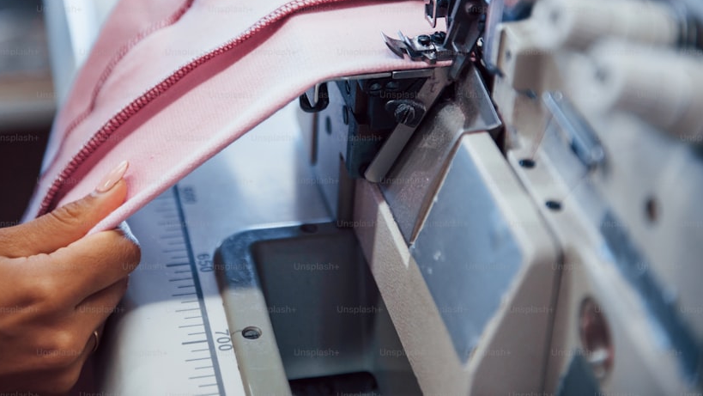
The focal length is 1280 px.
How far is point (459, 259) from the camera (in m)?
0.583
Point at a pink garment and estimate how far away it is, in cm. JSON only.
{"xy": [217, 57], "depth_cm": 70.3}
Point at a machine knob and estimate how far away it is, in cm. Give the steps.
Position in the image: (601, 18)
Edge pixels: (532, 15), (678, 21)
Apparent size = sqrt((678 - 532)^2 + (21 - 15)^2) = 146 px
Real size: about 5.5 cm
Distance from the camera = focal length * real size / apparent size = 1280 * 5.5 / 146 = 48.2 cm
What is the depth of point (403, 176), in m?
0.655
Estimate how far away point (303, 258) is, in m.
0.747
